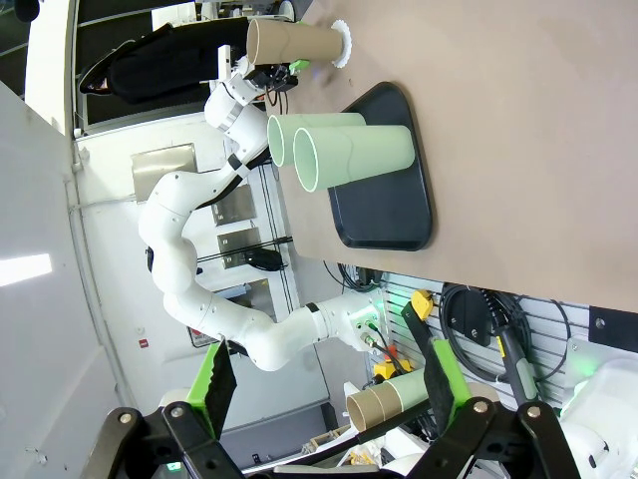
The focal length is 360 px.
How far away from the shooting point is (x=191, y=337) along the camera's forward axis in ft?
13.333

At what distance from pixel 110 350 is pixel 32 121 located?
265.0cm

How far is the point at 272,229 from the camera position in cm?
442.6

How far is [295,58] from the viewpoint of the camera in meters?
0.575

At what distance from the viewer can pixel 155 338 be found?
3937 millimetres

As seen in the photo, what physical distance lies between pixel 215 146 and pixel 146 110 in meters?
1.072

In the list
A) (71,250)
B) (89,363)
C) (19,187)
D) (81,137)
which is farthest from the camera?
(81,137)

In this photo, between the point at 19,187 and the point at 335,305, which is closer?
the point at 335,305

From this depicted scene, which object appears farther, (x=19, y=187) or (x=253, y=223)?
(x=253, y=223)

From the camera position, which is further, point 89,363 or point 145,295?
point 145,295

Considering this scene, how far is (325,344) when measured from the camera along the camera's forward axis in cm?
427.2

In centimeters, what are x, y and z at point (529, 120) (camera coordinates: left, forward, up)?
(-21.1, 30.7, 13.0)

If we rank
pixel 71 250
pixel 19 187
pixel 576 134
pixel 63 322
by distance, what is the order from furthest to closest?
1. pixel 71 250
2. pixel 63 322
3. pixel 19 187
4. pixel 576 134

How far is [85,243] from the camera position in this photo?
359.5cm

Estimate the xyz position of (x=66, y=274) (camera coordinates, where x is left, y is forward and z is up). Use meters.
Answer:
(2.538, 2.995, -0.253)

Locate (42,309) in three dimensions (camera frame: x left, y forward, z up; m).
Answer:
(2.258, 2.301, -0.489)

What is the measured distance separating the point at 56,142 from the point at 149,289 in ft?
6.727

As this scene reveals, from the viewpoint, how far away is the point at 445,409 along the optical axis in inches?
4.11

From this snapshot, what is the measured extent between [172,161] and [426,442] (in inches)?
160.96

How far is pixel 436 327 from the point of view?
2.613 feet

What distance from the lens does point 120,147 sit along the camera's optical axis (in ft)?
12.608

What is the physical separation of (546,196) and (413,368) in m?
0.718

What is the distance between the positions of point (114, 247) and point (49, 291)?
135.4cm
